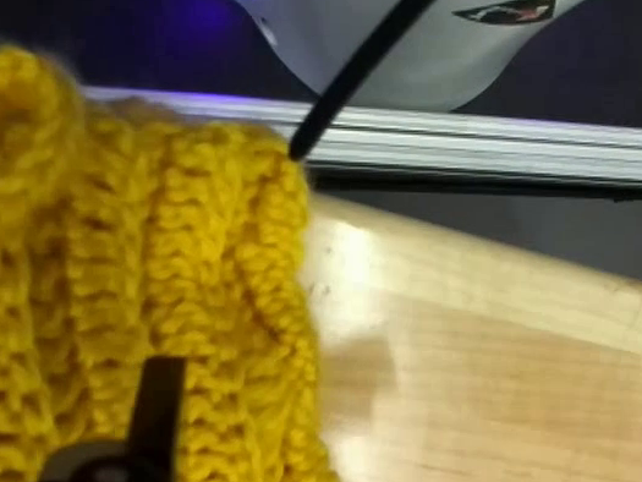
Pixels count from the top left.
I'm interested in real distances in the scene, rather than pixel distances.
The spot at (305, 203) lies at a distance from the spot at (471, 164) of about 8.6 in.
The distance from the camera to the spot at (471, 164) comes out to 16.2 in.
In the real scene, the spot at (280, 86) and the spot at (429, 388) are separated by 8.2 in, point to point.
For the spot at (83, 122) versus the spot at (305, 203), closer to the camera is the spot at (83, 122).
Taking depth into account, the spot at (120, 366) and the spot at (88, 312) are 0.5 in apart.
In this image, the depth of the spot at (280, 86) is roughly 15.9 in.
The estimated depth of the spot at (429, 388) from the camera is 9.2 in.
